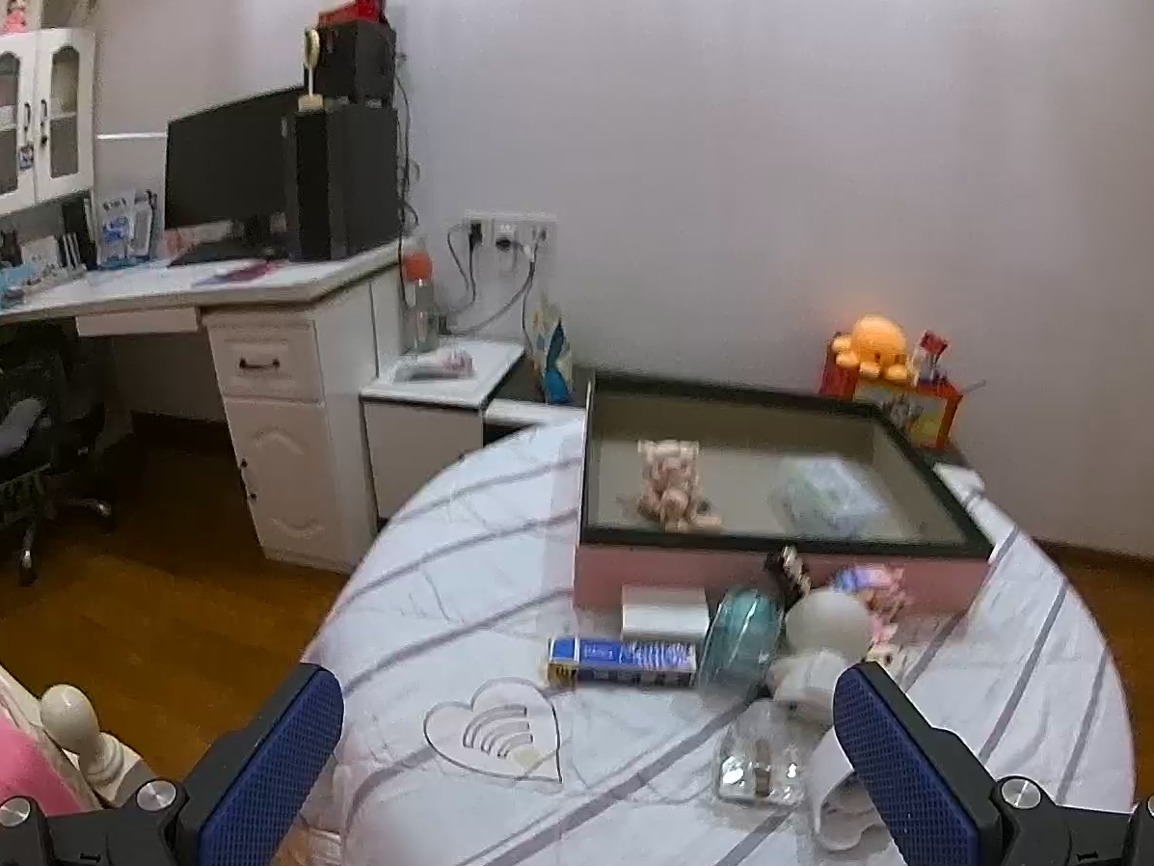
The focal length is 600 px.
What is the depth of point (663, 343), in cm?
149.8
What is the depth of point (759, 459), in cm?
51.7
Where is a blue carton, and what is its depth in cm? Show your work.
Position in the image: (622, 663)
Edges: (548, 661), (696, 661)
Span in pixels = 696 − 548 = 148 px
Physical span ≈ 7.8 cm
Distance from the camera = focal length × physical span / span in pixels = 600 × 7.8 / 148 = 31.6 cm
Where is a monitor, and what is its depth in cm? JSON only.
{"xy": [231, 171], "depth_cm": 123.0}
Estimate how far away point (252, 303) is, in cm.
104.3
